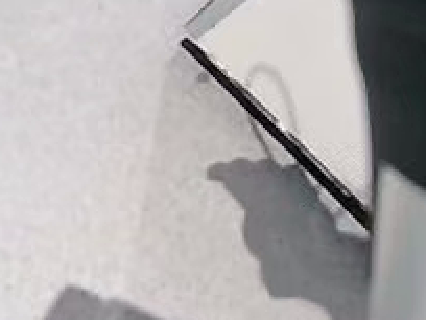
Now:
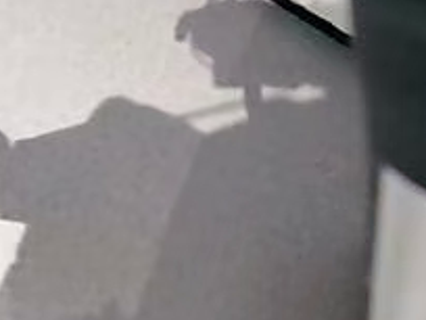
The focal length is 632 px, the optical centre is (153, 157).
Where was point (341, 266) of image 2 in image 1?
out of view
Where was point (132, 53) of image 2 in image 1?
out of view
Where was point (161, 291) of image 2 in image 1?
out of view
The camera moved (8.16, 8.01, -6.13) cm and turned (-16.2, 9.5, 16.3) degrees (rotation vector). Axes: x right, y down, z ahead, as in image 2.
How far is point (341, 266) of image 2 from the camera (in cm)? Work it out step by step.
In image 1: out of view, so can't triangulate
Estimated depth ≈ 70.5 cm
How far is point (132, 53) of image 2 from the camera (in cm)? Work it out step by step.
In image 1: out of view, so can't triangulate
Estimated depth ≈ 64.1 cm
